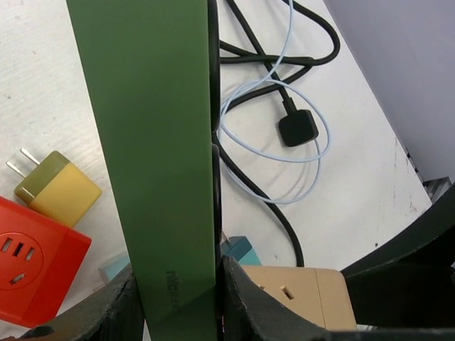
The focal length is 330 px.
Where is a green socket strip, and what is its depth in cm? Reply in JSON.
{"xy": [149, 127], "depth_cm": 8.0}
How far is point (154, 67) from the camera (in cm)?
7.2
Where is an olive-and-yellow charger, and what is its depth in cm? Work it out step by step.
Position in the image: (60, 188)
Edge pixels: (33, 170), (84, 214)
Apparent size = √((84 - 33)² + (214 - 170)²) = 67 px
Physical size ≈ 4.4 cm
Depth = focal length · physical size / apparent size = 330 · 4.4 / 67 = 21.7 cm
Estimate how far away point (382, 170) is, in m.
0.468
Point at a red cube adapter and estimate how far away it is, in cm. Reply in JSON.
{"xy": [14, 262], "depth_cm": 17.8}
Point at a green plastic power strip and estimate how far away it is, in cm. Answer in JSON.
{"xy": [158, 169], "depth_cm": 8.7}
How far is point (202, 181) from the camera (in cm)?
9.1
